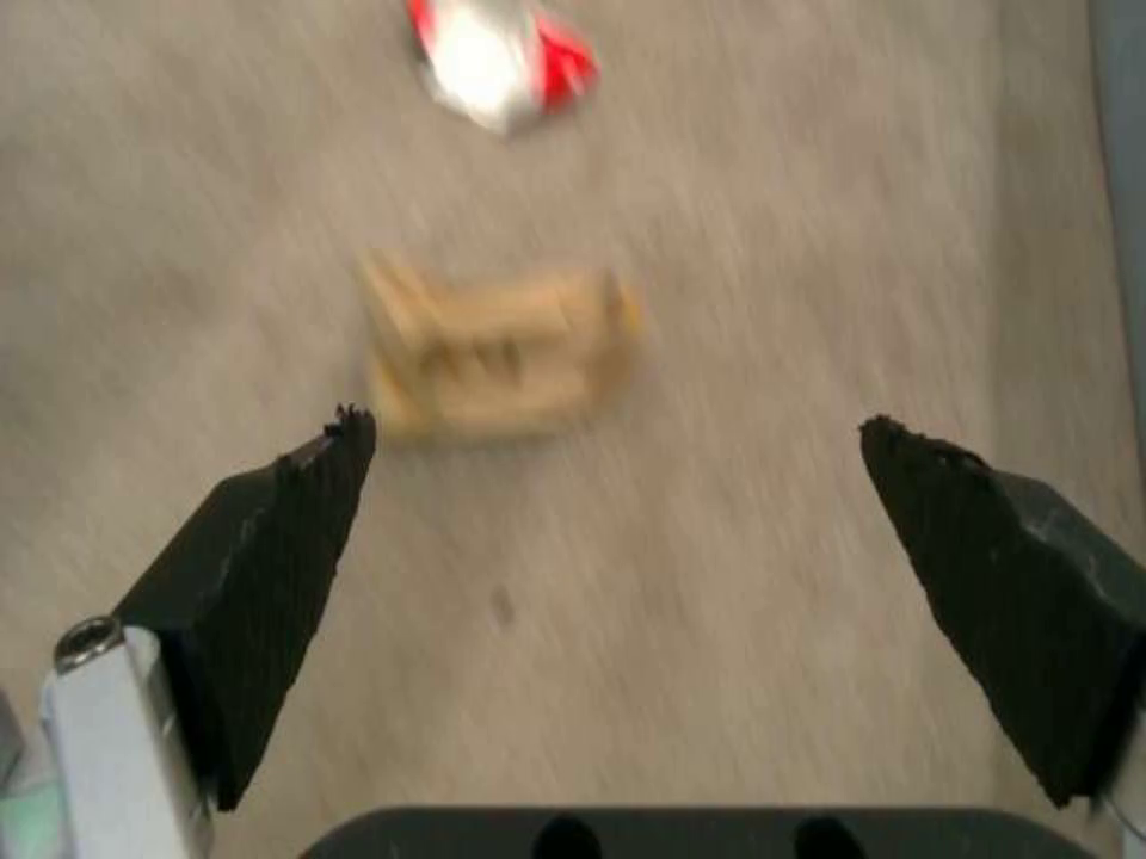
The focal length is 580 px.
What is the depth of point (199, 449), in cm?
33.6
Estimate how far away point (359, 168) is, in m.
0.44
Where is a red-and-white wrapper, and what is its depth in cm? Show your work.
Location: (501, 61)
Opposite edges: (425, 67), (597, 67)
Size in pixels = 597 - 425 = 172 px
True size ≈ 15.0 cm
Depth = focal length × true size / size in pixels = 580 × 15.0 / 172 = 50.6 cm
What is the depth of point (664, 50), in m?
0.57
